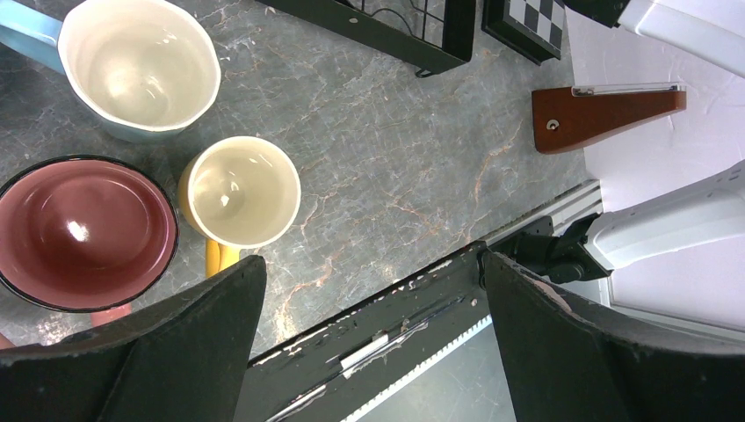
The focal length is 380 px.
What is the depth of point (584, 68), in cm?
73.5
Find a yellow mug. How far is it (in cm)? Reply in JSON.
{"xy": [239, 182], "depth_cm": 35.6}
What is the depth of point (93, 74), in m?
0.281
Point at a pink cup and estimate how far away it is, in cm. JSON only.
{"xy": [89, 226], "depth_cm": 29.2}
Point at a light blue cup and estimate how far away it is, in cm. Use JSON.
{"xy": [130, 48], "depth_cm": 28.1}
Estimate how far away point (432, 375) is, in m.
0.521
